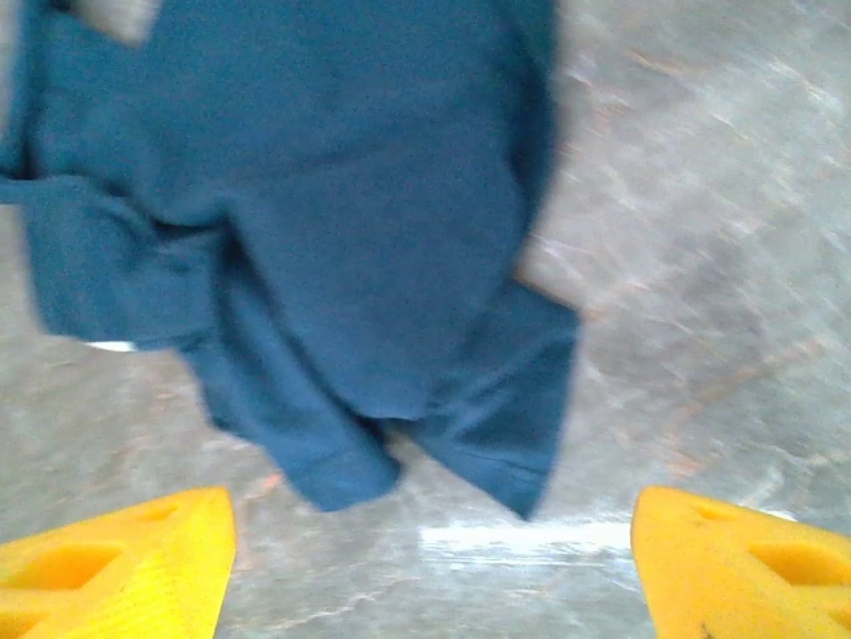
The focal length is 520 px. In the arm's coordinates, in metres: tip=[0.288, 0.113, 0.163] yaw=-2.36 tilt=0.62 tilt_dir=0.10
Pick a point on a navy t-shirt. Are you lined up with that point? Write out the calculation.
Navy t-shirt: pixel (334, 200)
Spot straight below the gripper: (597, 374)
Gap right in the picture ~ -0.106 m
Gap up in the picture ~ 0.075 m
Picture right, in the arm's axes = (cos(yaw), sin(yaw)) = (cos(-2.36), sin(-2.36)) = (-0.710, -0.704)
Picture up, in the arm's axes = (-sin(yaw), cos(yaw)) = (0.704, -0.710)
Move = gap right * picture right + gap up * picture up = -0.106 * (-0.710, -0.704) + 0.075 * (0.704, -0.710) = (0.128, 0.021) m
Target = tip + move = (0.288, 0.113) + (0.128, 0.021) = (0.416, 0.134) m
Distance to move = sqrt(0.128**2 + 0.021**2) = 0.130 m
Lined up (within 0.02 m)? 0.130 >= 0.02, so no
